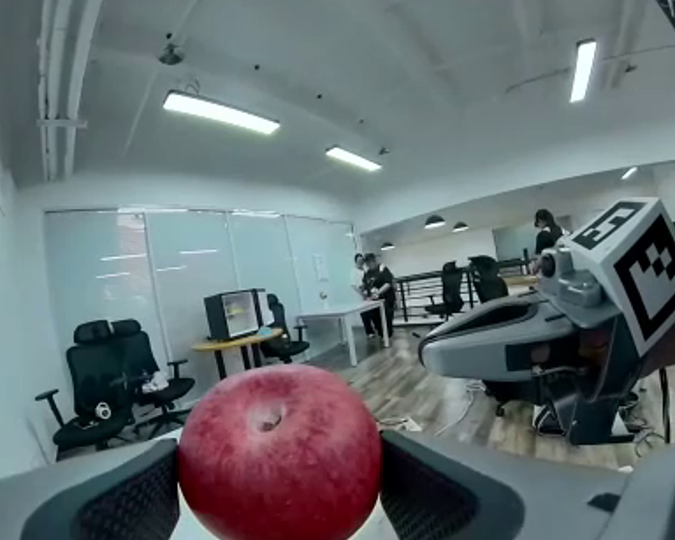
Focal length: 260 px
(1) What is the distance between the spot at (273, 474) and the spot at (150, 372), measured point to point?
A: 2.72 meters B: 1.27 meters C: 0.59 meters D: 5.82 meters
Solution: A
(2) quick q: the spot at (181, 88) under 1 meter from the cam?
A: No B: Yes
Solution: A
(3) Camera distance of the spot at (195, 292)?
A: 1.41 meters B: 5.06 meters C: 2.67 meters D: 0.75 meters
Solution: C
